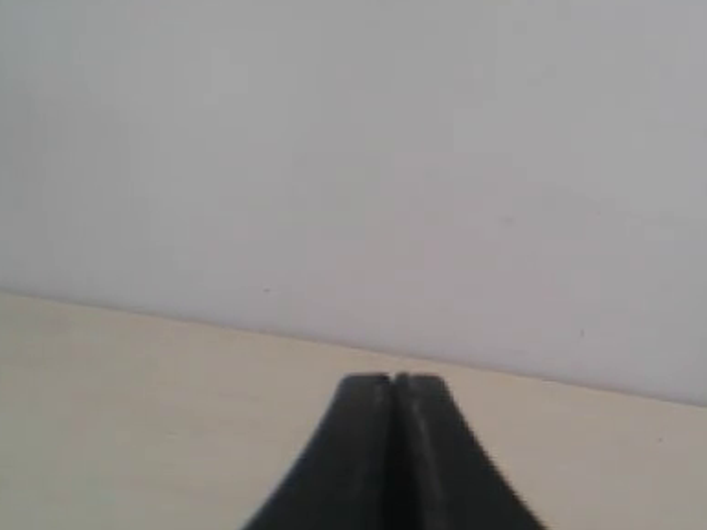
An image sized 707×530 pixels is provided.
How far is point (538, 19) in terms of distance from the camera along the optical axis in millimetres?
616

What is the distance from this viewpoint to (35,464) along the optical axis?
1.725 feet

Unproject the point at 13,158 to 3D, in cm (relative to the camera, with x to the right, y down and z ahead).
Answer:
(-25.0, -7.9, 67.7)

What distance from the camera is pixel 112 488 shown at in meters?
0.518

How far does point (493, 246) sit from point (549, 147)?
89mm

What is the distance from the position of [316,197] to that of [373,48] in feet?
0.397

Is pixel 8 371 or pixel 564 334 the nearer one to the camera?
pixel 8 371

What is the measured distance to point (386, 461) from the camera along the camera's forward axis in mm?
96

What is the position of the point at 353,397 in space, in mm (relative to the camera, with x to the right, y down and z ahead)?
(0, 16, 109)

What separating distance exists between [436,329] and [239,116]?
229 mm

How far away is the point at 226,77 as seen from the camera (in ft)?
2.112

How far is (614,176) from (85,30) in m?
0.396

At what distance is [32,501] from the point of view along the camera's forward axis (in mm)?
498

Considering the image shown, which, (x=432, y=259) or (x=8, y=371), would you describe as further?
(x=432, y=259)

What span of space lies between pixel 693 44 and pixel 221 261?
0.383m

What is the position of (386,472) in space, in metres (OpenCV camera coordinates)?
(0.003, 0.021, 0.095)

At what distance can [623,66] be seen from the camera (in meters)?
0.628

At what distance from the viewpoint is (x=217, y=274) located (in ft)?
2.331

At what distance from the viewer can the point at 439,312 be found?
2.353 ft

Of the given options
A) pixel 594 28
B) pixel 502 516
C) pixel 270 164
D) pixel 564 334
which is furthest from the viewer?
pixel 564 334

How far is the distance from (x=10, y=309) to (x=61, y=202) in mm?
87

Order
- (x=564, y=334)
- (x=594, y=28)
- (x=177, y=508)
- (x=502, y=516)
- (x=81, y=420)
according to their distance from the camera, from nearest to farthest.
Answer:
(x=502, y=516) < (x=177, y=508) < (x=81, y=420) < (x=594, y=28) < (x=564, y=334)

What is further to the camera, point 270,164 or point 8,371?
point 270,164
